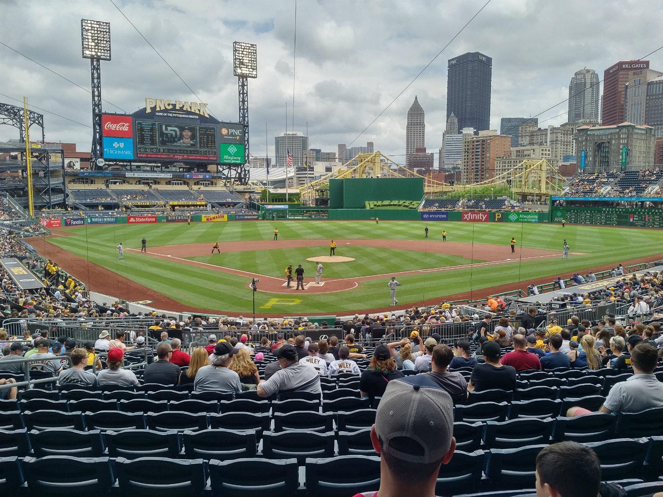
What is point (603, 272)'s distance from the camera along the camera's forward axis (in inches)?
1184

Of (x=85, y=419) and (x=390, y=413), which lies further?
(x=85, y=419)

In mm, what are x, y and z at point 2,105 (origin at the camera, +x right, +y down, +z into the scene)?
(-48333, -21034, 71750)

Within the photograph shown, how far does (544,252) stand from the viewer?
133 ft

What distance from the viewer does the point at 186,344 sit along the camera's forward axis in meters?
15.2

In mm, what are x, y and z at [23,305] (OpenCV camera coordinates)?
(-12237, 2281, 19391)

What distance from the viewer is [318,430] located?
18.0 ft

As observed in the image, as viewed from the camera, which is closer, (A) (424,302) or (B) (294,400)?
(B) (294,400)

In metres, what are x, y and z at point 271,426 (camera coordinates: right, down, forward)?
(-0.71, 2.13, 5.83)

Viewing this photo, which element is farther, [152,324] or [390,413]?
[152,324]

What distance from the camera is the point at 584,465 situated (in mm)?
2258

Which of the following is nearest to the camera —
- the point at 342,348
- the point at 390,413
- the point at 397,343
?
the point at 390,413

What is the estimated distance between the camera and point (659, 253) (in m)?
39.2

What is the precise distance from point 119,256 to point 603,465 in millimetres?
37391

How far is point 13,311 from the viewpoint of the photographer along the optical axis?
17.3 meters

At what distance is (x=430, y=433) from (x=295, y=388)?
196 inches

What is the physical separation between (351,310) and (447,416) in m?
21.7

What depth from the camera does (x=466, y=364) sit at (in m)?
8.88

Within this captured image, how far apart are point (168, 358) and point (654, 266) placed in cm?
3255

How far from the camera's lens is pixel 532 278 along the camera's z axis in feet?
98.4

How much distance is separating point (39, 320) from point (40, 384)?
861 cm

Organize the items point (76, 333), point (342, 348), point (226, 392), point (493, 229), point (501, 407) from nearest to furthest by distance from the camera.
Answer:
point (501, 407)
point (226, 392)
point (342, 348)
point (76, 333)
point (493, 229)

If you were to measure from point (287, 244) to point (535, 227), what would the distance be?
35218mm
